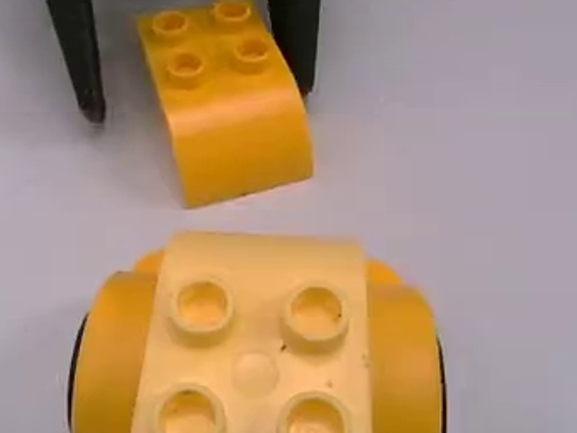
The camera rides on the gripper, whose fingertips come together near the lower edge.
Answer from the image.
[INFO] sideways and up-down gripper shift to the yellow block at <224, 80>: 0.8cm to the left / 2.3cm up
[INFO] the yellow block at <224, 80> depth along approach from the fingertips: 8.1cm
